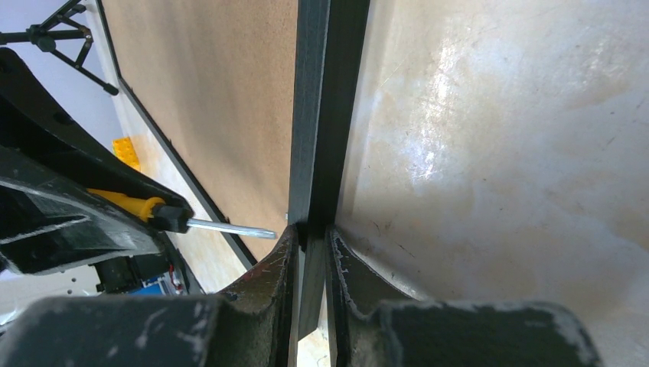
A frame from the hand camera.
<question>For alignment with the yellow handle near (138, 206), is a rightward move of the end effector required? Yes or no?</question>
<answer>No</answer>
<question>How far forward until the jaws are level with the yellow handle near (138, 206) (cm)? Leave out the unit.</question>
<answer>1.4</answer>
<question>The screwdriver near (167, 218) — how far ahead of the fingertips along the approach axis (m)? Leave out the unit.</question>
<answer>0.011</answer>
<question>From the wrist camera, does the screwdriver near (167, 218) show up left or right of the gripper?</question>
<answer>left</answer>
